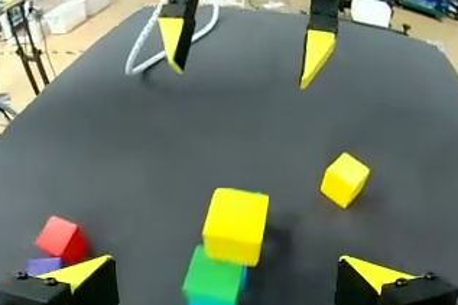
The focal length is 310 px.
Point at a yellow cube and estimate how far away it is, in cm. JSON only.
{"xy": [236, 218], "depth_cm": 15.7}
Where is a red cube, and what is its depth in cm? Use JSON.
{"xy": [62, 240], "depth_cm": 20.4}
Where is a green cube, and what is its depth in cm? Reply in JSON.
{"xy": [210, 279], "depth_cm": 16.2}
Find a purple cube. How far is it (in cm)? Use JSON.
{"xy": [36, 266], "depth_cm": 18.6}
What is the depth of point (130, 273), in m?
0.220
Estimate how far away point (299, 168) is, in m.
0.298
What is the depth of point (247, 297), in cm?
21.0
